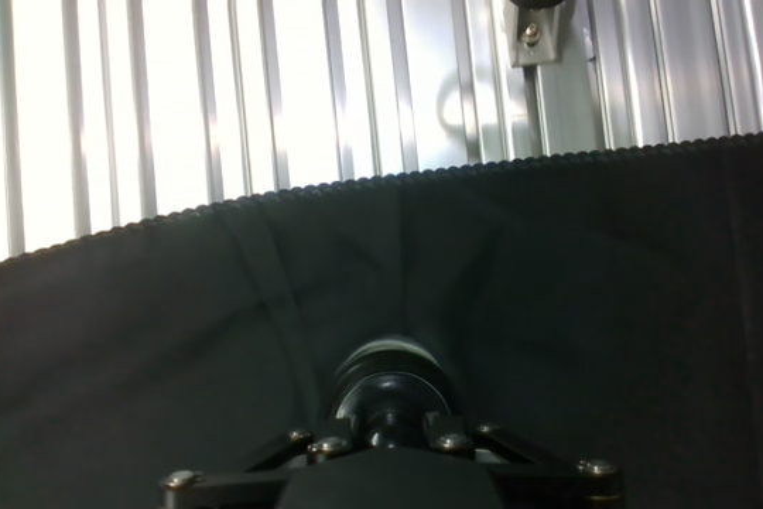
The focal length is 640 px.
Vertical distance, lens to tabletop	15 inches
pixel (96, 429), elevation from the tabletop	0 inches
